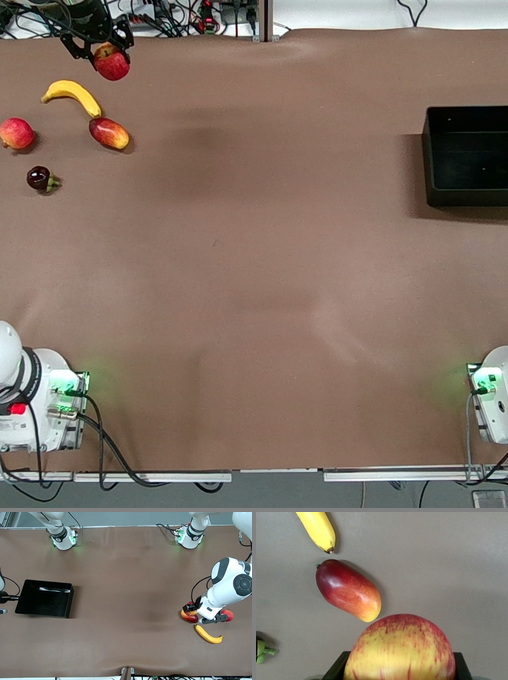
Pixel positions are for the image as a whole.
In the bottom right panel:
1. camera to the apple seen at (398, 669) distance pls
About 11.3 centimetres
2. Determine the physical width of the mango seen at (348, 590).
About 6.4 centimetres
3. Estimate the actual length of the mango seen at (348, 590).
About 11.6 centimetres
